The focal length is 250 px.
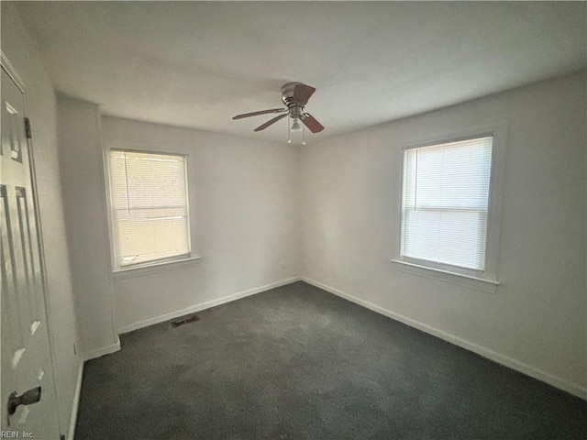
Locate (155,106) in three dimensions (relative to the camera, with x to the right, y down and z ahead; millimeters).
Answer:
(-1330, -1092, 2408)

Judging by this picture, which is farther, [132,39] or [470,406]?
[470,406]

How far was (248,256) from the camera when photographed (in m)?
3.88

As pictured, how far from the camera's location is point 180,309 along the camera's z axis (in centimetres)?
328

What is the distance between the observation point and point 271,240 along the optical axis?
13.6 feet

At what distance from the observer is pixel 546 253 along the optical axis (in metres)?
2.03

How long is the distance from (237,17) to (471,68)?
63.5 inches

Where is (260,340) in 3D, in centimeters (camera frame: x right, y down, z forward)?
(-36, 131, 272)

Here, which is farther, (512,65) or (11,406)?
(512,65)

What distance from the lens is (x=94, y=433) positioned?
5.44 feet

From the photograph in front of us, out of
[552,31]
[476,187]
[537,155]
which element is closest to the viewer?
[552,31]

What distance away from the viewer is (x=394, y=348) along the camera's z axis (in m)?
2.56

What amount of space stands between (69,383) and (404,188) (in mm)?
3480

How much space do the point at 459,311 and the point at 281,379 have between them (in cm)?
192

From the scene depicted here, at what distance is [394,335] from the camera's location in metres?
2.80

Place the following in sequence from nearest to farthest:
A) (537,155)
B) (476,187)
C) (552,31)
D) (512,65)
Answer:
(552,31), (512,65), (537,155), (476,187)

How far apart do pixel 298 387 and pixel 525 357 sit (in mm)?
1989

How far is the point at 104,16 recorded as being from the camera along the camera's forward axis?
1.21 meters

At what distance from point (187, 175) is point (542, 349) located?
13.0 feet

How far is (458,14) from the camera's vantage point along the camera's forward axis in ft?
4.02

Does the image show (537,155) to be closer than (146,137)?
Yes

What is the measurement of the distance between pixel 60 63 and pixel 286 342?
2946 mm

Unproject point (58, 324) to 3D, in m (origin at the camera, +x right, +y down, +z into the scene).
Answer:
(-1.50, 0.67, 1.60)
